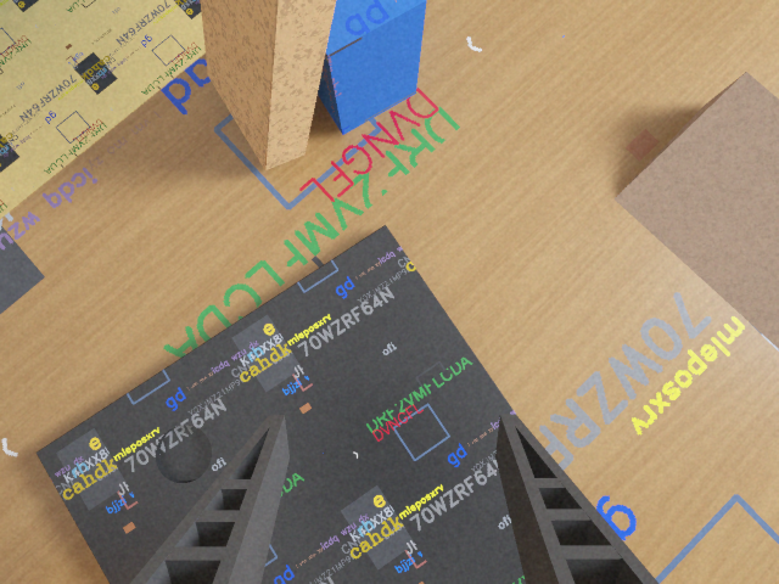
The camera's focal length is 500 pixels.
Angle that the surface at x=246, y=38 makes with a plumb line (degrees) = 18 degrees
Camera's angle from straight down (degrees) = 8 degrees
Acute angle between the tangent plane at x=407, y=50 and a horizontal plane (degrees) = 90 degrees
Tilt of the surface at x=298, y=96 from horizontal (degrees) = 90 degrees
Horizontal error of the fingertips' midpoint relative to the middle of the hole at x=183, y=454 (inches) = 3.9 inches
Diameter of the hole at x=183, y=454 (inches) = 1.0 inches
